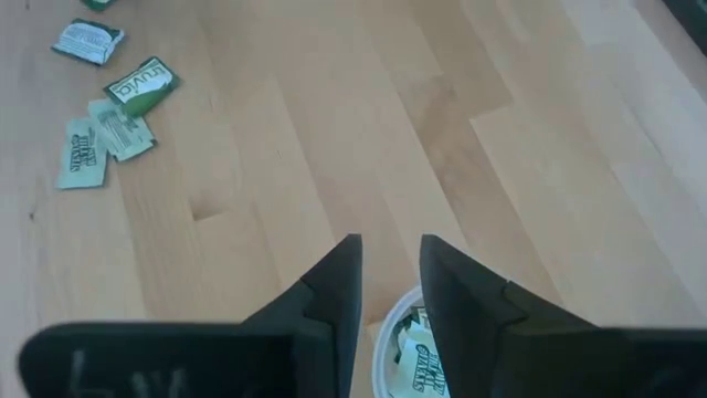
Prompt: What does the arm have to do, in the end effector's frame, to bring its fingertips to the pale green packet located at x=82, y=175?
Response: Left by 0.215 metres; down by 0.022 metres; forward by 0.161 metres.

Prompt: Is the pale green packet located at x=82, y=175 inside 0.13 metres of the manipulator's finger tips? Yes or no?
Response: No.

